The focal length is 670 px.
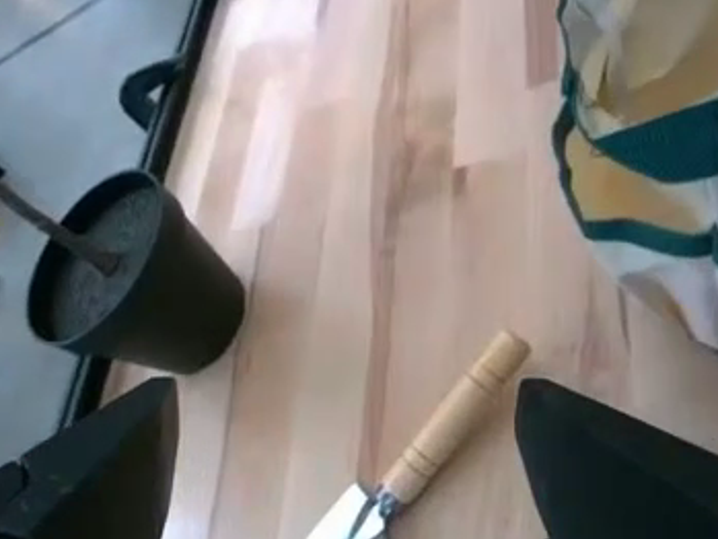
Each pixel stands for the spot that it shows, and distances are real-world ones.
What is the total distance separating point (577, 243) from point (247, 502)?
0.230 meters

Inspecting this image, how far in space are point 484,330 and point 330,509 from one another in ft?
0.405

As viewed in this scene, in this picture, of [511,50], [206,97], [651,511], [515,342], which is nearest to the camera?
[651,511]

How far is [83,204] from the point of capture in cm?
43.2

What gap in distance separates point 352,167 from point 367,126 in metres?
0.035

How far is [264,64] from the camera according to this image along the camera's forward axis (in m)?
0.583

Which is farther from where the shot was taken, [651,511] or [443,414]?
[443,414]

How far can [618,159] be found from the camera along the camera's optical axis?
0.197 metres

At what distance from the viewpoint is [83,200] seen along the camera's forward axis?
1.411 ft

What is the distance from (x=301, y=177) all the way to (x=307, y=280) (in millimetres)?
91

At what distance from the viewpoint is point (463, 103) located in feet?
1.442

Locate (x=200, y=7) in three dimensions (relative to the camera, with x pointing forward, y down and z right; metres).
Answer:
(0.665, -0.265, -0.161)

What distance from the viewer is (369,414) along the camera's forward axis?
0.362 m

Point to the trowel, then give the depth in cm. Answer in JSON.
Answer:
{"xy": [408, 480], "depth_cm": 32.1}

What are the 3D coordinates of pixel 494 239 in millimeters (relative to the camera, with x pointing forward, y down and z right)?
(377, -16, 73)

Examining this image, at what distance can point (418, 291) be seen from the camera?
1.261 feet

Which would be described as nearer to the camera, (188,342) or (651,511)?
(651,511)

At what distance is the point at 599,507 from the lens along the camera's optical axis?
0.282ft
